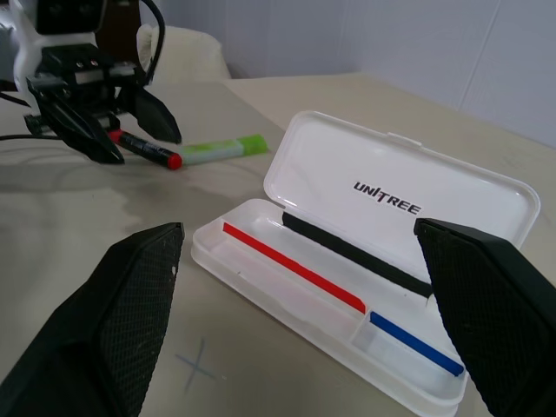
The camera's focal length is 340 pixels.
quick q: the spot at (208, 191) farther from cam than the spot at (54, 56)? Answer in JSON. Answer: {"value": true}
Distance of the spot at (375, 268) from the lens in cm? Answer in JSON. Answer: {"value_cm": 25.4}
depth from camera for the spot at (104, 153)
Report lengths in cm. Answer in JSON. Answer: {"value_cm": 23.3}
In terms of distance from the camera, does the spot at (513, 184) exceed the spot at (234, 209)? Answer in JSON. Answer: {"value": false}
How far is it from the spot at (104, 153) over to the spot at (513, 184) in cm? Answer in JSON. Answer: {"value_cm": 25.8}
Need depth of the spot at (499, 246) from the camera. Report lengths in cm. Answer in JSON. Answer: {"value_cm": 7.2}
